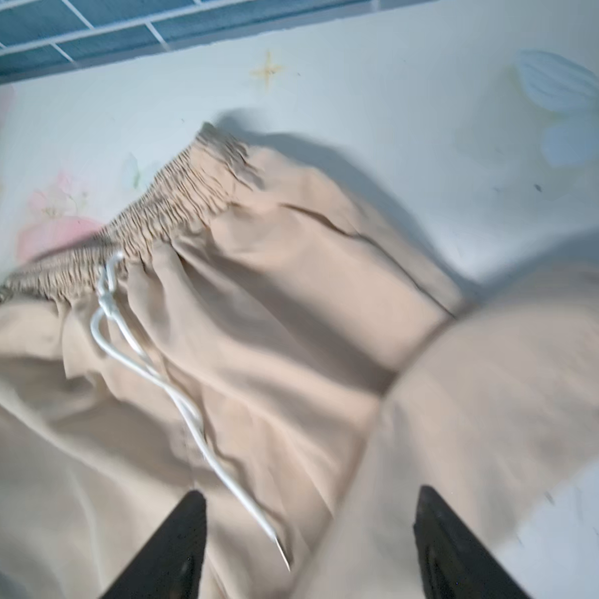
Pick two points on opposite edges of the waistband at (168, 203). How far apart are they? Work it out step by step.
True span ≈ 22.5 cm
Edges: (45, 298), (244, 145)
Apparent span = √((244 − 45)² + (298 − 145)²) = 251 px
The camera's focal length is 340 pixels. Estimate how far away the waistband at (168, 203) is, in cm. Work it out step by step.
Distance from the camera = focal length × true span ÷ apparent span = 340 × 22.5 ÷ 251 = 30.5 cm
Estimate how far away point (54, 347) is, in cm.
31.8
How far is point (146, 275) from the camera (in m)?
0.282
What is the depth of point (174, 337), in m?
0.245
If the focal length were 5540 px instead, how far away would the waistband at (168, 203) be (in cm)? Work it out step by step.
Distance from the camera = focal length × true span ÷ apparent span = 5540 × 22.5 ÷ 251 = 496.6 cm
